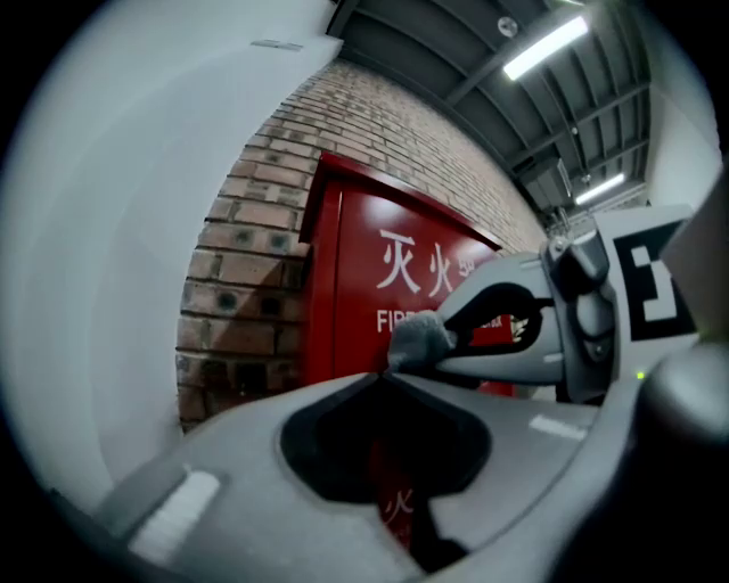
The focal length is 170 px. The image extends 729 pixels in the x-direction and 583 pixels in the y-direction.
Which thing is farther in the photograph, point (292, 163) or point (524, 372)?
point (292, 163)

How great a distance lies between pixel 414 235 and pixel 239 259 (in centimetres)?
29.3

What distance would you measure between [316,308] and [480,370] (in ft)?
0.394

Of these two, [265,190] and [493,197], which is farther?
[493,197]

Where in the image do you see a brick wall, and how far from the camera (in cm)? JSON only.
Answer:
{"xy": [245, 268], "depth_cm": 26.2}

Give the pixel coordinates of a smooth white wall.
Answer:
(115,229)

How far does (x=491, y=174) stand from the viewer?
4.219 feet

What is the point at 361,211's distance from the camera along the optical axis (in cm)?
15.5

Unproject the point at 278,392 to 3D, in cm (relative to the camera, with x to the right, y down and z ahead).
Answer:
(-15.7, 17.2, 23.9)

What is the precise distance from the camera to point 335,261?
131 mm

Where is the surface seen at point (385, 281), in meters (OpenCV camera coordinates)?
(0.011, -0.006, 0.147)

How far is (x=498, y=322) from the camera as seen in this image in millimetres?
234

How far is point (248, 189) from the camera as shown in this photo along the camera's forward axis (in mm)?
288

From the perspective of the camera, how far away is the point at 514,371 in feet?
0.278

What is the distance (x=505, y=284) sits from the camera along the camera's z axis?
10.3 cm

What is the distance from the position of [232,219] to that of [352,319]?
12.98 inches

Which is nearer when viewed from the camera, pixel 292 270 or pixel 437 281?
pixel 437 281

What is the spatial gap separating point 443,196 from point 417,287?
652 mm

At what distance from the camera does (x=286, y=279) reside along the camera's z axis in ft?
0.961
